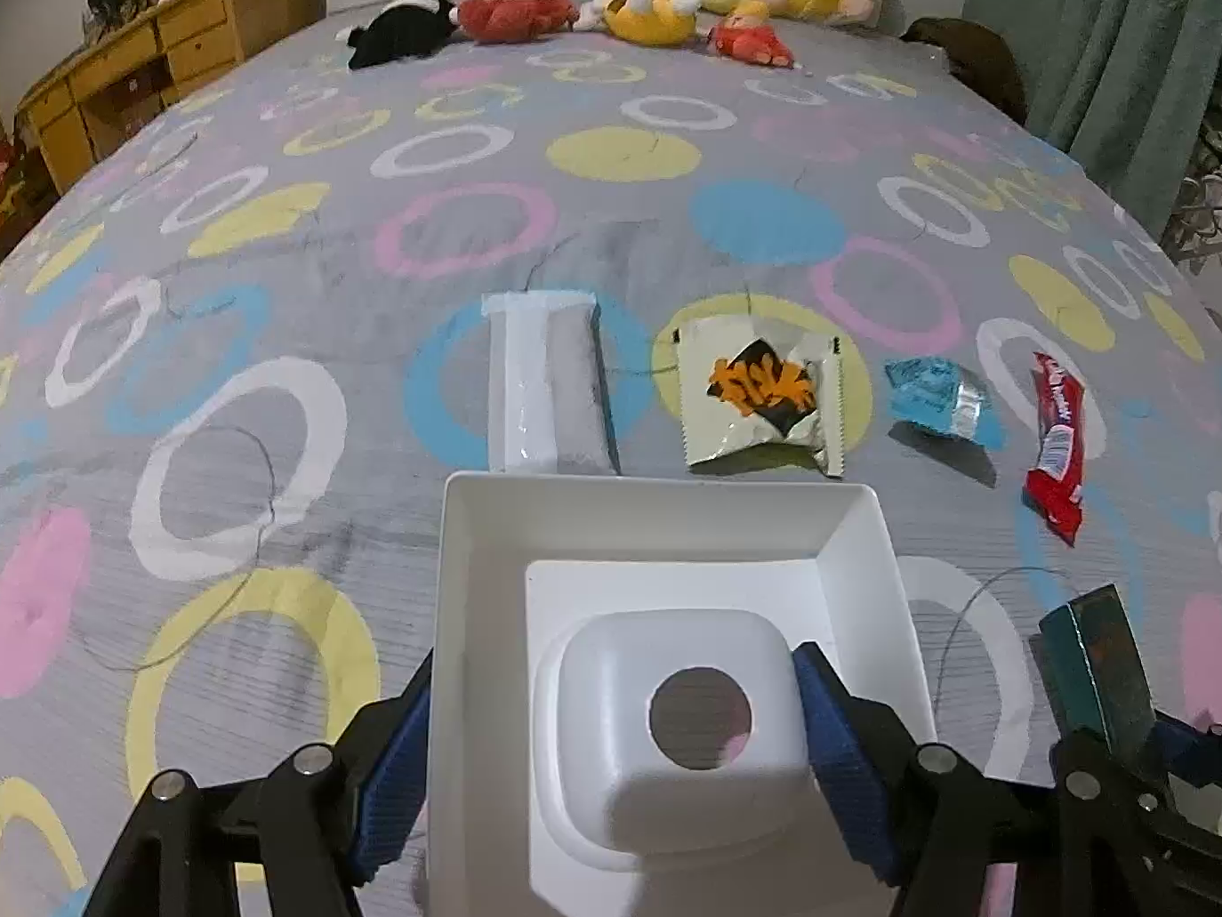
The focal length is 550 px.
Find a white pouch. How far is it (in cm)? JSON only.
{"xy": [547, 383], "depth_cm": 18.8}
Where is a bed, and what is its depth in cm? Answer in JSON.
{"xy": [276, 268], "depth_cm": 24.5}
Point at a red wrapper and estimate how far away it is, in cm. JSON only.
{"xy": [1058, 446], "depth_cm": 19.4}
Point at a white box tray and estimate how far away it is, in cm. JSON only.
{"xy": [667, 517], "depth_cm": 12.7}
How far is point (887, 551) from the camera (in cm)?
11.3
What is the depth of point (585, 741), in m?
0.091
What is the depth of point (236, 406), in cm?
19.3
